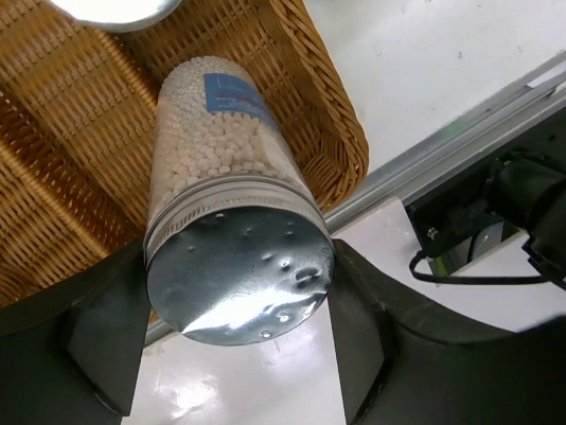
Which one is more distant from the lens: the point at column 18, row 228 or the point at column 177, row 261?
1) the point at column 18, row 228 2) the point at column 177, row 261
1) the point at column 18, row 228
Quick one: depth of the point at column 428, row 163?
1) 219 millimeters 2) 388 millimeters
2) 388 millimeters
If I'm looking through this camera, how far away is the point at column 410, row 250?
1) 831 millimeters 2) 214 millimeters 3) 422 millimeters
3) 422 millimeters
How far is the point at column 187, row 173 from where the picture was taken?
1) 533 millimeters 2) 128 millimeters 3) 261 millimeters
2) 128 millimeters
